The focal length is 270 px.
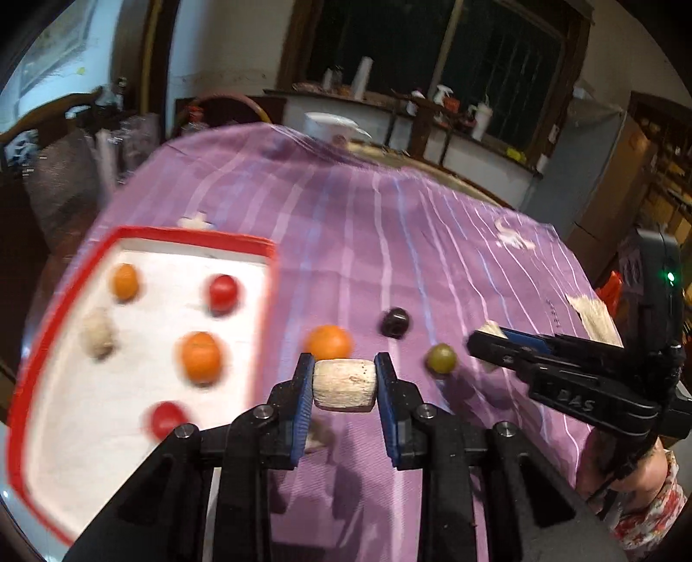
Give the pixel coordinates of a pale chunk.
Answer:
(344, 384)

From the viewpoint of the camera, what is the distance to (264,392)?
6.81 inches

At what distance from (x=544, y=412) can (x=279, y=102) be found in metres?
1.767

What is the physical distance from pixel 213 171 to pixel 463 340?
40.9 cm

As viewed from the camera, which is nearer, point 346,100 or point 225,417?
point 225,417

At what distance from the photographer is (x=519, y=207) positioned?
1609 mm

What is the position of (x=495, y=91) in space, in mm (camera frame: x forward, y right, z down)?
(1221, 1045, -1384)

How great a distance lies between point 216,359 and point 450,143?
1730mm

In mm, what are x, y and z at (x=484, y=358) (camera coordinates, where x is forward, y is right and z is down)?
(161, 96, 47)

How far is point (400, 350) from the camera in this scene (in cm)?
22.7

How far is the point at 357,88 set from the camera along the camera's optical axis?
4.095ft

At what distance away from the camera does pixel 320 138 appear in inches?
17.99

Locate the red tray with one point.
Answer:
(255, 333)

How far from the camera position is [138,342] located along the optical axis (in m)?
0.168

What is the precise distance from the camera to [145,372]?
0.506ft

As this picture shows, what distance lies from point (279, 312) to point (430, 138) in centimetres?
159.1

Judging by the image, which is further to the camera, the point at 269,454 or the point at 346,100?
the point at 346,100

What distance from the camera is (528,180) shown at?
4.784 feet

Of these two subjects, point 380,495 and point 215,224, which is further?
point 215,224
